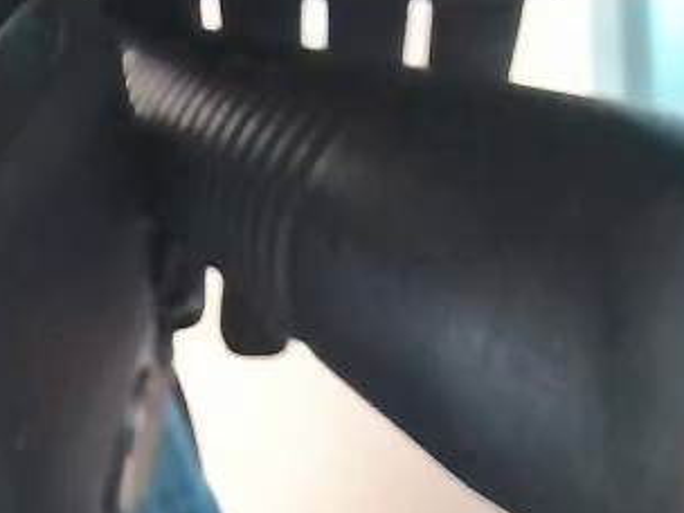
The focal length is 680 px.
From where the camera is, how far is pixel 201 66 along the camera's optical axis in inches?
3.71

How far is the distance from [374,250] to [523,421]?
0.074ft

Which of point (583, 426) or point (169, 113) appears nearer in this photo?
point (583, 426)

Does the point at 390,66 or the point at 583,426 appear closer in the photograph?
the point at 583,426

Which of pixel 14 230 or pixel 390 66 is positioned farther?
pixel 390 66

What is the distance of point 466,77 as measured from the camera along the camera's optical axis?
0.09 metres

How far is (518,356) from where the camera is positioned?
0.222 feet

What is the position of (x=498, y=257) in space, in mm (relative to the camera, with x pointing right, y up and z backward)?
(15, 0, -69)

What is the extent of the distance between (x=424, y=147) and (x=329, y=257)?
0.02m

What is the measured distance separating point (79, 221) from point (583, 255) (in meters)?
0.05

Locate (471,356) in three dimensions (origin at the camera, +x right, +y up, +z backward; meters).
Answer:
(0.013, -0.010, -0.070)

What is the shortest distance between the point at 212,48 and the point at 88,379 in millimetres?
50

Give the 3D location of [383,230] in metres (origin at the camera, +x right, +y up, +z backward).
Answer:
(0.004, 0.003, -0.075)

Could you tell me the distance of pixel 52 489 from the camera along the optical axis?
7.7 cm

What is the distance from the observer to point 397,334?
7.4 cm

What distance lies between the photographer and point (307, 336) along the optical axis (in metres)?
0.08

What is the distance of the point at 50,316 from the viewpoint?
0.07m

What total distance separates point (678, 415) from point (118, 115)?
0.07 metres

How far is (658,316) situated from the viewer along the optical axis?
6.4cm

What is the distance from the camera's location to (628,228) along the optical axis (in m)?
0.07
